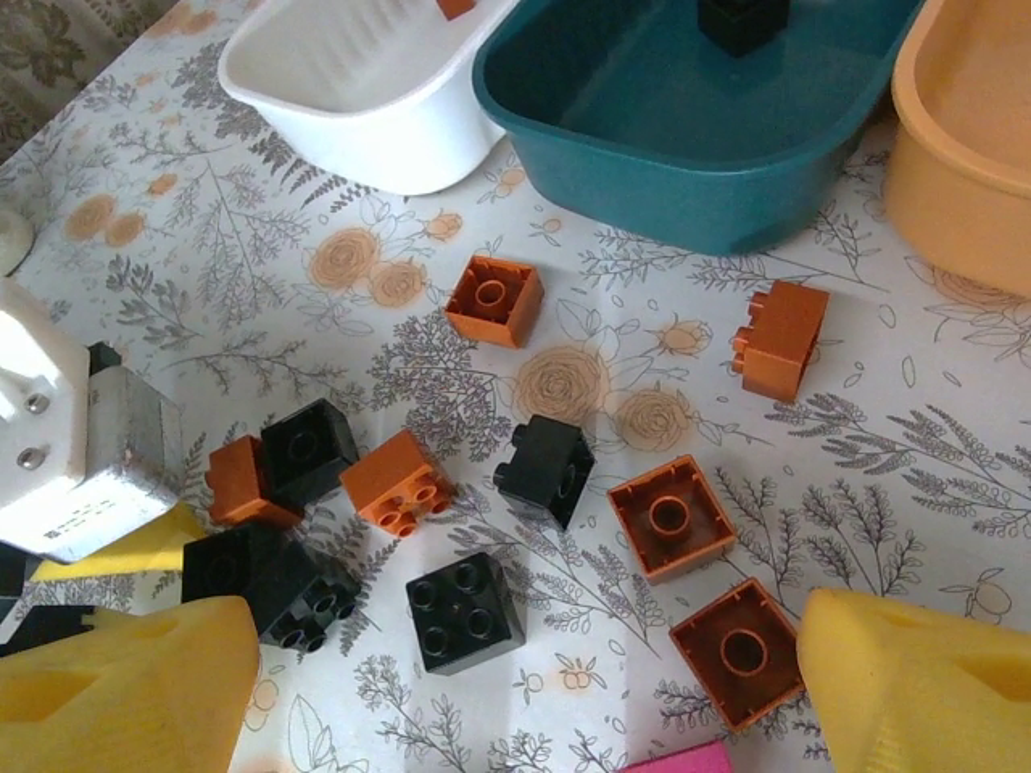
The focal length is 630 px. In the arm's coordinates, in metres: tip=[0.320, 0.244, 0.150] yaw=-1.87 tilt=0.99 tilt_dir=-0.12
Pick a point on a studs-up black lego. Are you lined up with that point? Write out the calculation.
Studs-up black lego: at (464, 612)
Where the gripper would land, going straight down: (631, 694)
Offset right in the image ≈ -0.052 m
Offset up in the image ≈ 0.026 m
Image right, in the arm's axes = (cos(yaw), sin(yaw)) = (cos(-1.87), sin(-1.87)) = (-0.295, -0.956)
Image up, in the arm's axes = (-sin(yaw), cos(yaw)) = (0.956, -0.295)
Move = offset right × image right + offset up × image up = -0.052 × (-0.295, -0.956) + 0.026 × (0.956, -0.295) = (0.040, 0.042) m
Goal = tip + move = (0.320, 0.244) + (0.040, 0.042) = (0.360, 0.286) m
Distance to move = √(0.040² + 0.042²) = 0.058 m
Lined up (within 0.02 m)? 0.058 ≥ 0.02, so no
